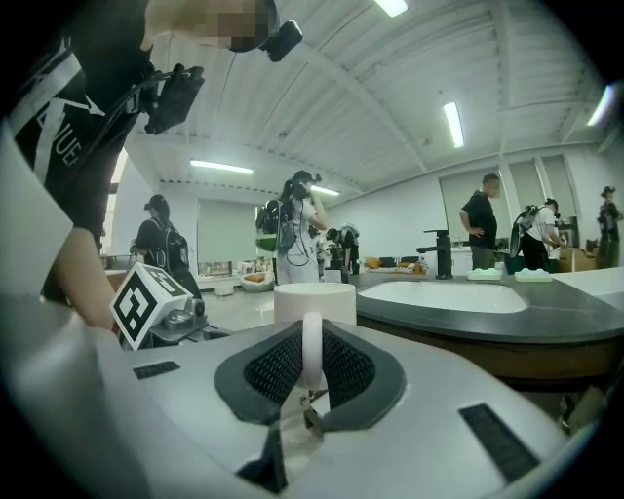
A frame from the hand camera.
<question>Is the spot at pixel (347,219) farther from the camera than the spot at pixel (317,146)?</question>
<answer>Yep.</answer>
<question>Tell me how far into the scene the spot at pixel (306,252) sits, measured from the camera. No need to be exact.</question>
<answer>About 4 feet.</answer>
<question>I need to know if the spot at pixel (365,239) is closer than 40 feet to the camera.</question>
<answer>Yep.</answer>
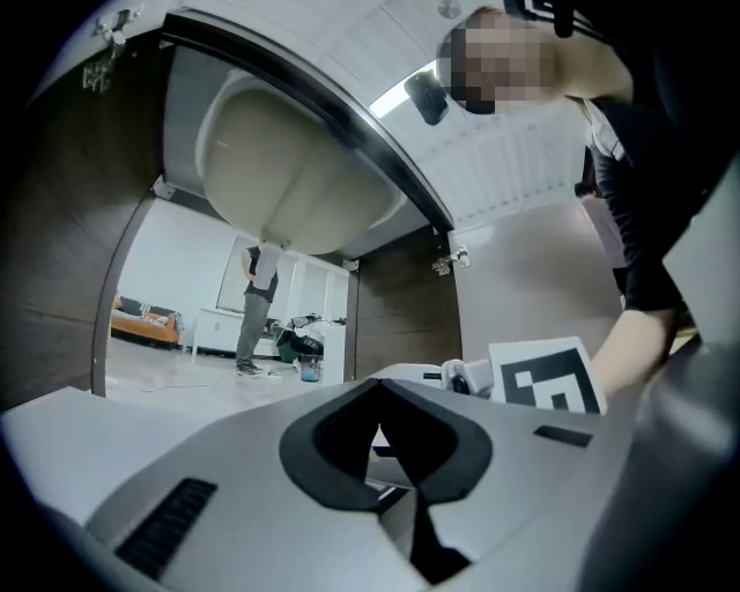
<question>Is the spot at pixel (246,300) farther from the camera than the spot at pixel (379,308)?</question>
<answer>Yep.</answer>
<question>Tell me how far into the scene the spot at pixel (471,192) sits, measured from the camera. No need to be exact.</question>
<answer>About 8 feet.</answer>
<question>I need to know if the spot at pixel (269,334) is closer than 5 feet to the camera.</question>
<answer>Nope.</answer>
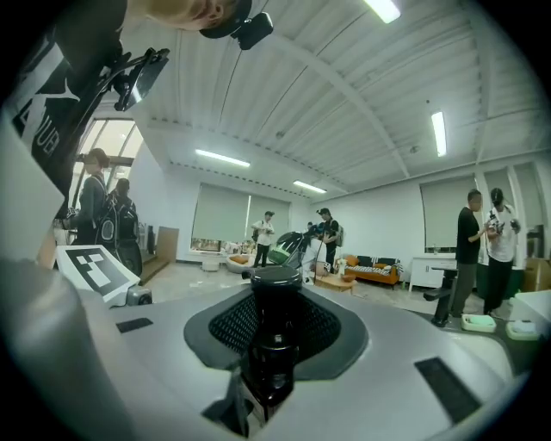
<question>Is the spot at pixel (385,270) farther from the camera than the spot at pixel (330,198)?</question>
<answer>Nope.</answer>
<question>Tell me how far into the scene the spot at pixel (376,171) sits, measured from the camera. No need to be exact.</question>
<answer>About 9 feet.</answer>
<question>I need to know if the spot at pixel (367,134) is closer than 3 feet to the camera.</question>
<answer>Nope.</answer>
